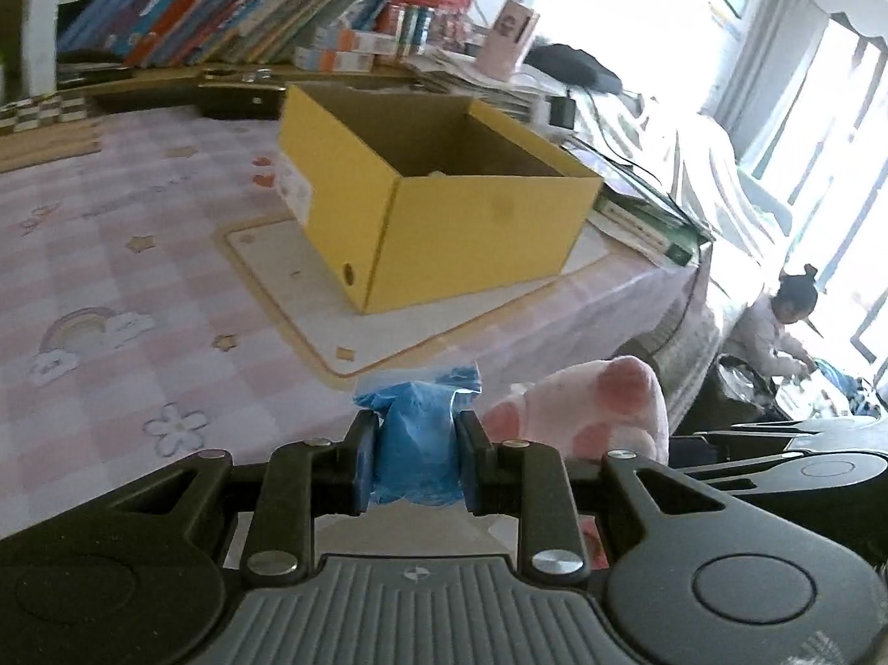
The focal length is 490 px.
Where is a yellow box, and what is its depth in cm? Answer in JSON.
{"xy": [422, 197], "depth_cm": 32.0}
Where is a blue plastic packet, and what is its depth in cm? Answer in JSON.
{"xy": [415, 450], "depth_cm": 13.2}
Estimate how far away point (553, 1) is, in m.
1.357
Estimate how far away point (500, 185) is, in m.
0.351
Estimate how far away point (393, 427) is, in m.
0.137
